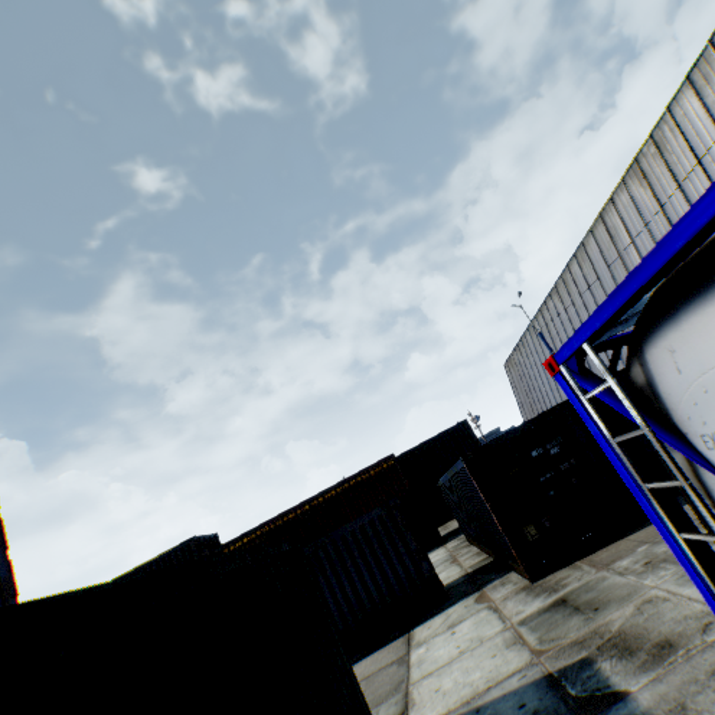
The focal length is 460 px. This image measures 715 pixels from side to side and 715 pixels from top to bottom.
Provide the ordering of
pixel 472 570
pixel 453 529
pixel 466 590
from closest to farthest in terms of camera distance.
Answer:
pixel 466 590
pixel 472 570
pixel 453 529

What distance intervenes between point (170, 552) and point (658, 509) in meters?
22.4

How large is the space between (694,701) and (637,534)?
19.2 ft

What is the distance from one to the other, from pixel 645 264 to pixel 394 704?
8284 millimetres

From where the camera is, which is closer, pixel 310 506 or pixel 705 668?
pixel 705 668

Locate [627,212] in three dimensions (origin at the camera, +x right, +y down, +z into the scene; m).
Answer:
(13.84, -7.39, 22.36)

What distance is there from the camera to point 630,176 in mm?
21421

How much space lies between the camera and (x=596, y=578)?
7.94 metres

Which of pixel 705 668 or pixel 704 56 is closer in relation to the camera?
pixel 705 668

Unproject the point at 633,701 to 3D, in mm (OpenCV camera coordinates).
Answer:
(2687, 3309, 4325)

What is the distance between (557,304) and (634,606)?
30.7 meters

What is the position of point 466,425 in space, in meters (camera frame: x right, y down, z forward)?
(7.75, 4.69, 31.61)

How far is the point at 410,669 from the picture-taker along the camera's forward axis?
8825mm

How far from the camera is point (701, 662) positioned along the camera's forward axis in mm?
4294

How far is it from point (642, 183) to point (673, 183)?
84.3 inches

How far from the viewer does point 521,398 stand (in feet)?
161

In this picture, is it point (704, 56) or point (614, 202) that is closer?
point (704, 56)

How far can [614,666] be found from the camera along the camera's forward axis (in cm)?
505

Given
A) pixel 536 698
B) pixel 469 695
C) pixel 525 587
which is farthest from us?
pixel 525 587

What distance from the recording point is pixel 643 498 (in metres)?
3.16

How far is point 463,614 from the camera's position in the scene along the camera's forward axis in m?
10.4

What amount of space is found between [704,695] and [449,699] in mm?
3791

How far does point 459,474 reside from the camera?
13.1 meters
